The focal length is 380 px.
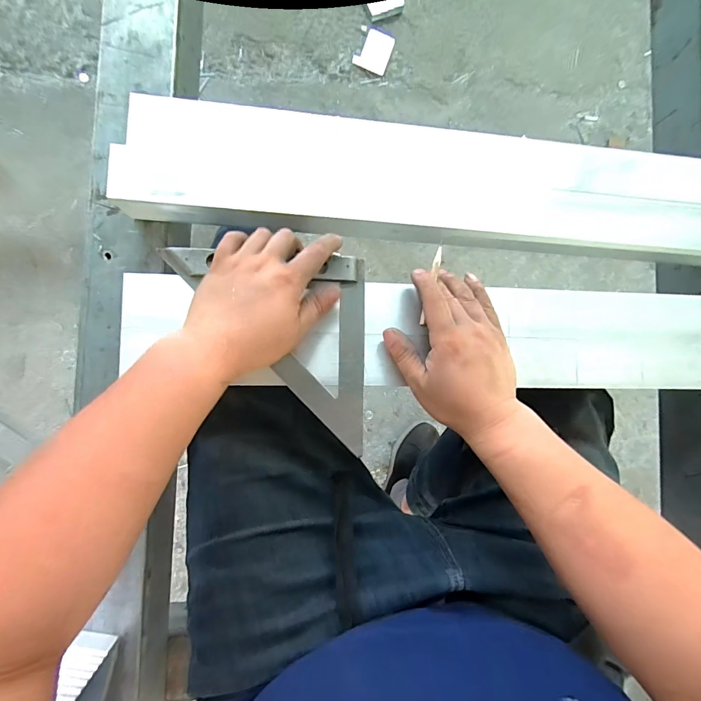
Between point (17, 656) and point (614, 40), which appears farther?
point (614, 40)

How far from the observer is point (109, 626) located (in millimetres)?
371

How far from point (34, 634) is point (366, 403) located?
26.72 inches

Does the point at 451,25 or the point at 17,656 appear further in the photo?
the point at 451,25

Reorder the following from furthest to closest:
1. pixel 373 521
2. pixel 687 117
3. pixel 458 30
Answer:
pixel 458 30
pixel 687 117
pixel 373 521

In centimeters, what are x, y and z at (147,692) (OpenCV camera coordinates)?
(-20.9, 35.2, 38.7)

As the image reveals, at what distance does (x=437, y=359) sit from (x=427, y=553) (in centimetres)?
20.0

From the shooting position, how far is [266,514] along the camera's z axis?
354 mm

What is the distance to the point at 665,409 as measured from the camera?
20.50 inches

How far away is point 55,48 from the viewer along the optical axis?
0.822 meters

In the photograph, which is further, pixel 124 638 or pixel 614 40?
pixel 614 40

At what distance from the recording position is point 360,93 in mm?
867

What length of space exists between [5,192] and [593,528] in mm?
1219

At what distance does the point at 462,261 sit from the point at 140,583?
800 mm

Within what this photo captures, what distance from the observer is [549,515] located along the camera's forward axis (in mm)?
290

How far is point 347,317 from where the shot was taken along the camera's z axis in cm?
35.8

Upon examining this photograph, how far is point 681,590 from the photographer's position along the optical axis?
0.783 ft

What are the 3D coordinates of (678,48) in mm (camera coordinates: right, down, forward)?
(443, -407, 508)

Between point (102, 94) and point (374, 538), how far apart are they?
541 millimetres

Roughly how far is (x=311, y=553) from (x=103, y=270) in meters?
0.350

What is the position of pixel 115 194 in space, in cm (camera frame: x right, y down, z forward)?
(-21.2, -14.1, 34.0)

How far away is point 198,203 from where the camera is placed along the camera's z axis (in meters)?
0.352

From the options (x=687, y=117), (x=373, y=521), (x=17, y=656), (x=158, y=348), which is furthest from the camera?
(x=687, y=117)
